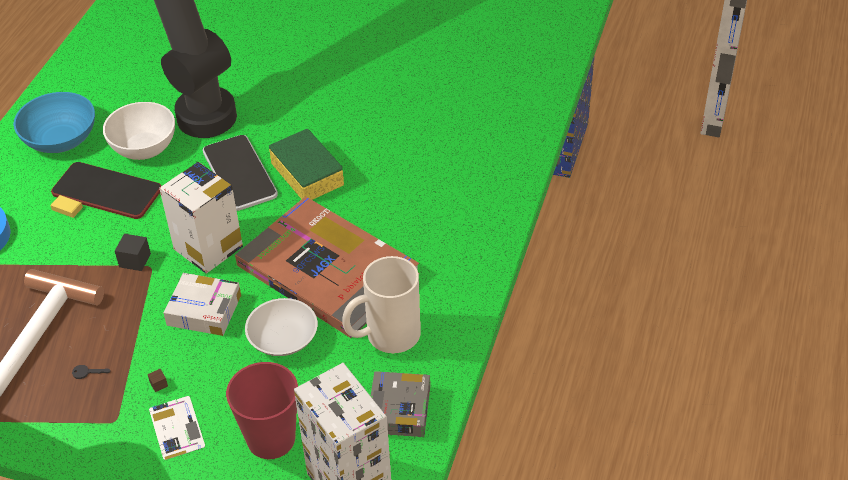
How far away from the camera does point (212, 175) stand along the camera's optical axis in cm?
180.0

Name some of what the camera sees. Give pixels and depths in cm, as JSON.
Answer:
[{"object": "bowl", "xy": [55, 122], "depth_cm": 206.4}]

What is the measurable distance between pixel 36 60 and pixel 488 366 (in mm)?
1661

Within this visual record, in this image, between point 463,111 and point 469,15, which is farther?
point 469,15

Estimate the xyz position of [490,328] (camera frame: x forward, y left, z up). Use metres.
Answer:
(1.766, -0.090, -0.120)

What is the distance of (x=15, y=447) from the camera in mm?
1650

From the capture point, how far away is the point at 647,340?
115.91 inches

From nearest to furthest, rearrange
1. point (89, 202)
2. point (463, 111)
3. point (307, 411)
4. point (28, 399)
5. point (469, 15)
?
point (307, 411)
point (28, 399)
point (89, 202)
point (463, 111)
point (469, 15)

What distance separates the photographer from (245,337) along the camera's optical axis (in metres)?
1.764

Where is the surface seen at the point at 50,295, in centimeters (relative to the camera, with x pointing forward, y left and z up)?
(178.9, 51.4, -7.6)

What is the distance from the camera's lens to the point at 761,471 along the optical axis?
106.36 inches

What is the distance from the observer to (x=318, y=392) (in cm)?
147.9

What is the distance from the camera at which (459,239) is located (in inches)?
74.01

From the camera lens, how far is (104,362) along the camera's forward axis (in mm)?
1740

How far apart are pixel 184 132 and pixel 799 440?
1.492 m

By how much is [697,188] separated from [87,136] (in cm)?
174.3

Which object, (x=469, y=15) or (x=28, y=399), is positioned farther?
(x=469, y=15)

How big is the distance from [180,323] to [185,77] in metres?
0.403
